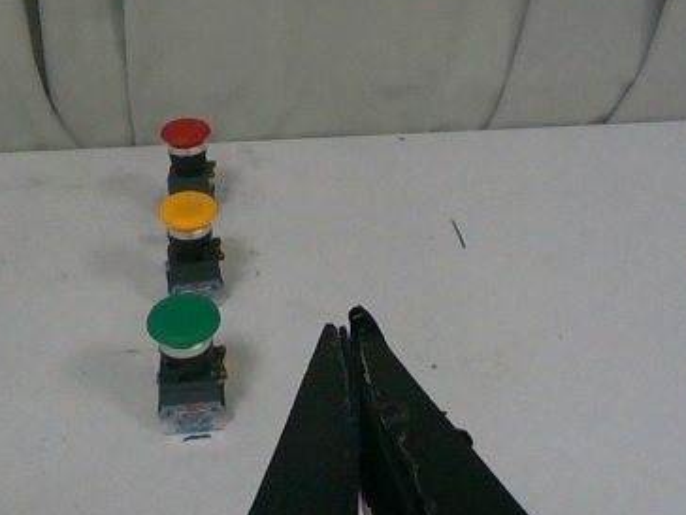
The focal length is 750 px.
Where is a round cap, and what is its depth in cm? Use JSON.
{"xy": [183, 321], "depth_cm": 38.3}
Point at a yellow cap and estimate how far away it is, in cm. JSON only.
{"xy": [187, 212], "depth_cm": 47.7}
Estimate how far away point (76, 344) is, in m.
0.48
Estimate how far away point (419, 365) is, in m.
0.46
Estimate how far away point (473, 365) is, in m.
0.46
